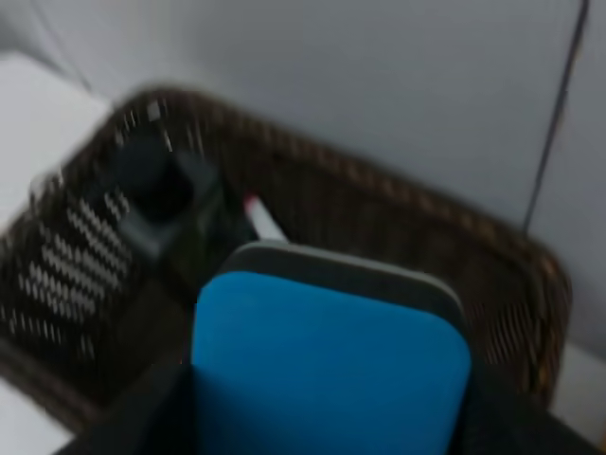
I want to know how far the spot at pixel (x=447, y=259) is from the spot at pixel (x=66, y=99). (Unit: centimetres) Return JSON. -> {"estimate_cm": 38.5}
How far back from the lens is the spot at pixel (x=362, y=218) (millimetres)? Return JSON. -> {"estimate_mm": 357}
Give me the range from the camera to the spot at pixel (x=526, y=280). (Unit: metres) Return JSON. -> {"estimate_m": 0.301}
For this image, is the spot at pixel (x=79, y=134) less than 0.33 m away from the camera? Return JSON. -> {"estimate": false}
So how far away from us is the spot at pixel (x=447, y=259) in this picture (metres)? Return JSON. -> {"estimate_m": 0.339}
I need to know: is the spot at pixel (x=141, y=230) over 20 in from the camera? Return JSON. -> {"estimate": false}
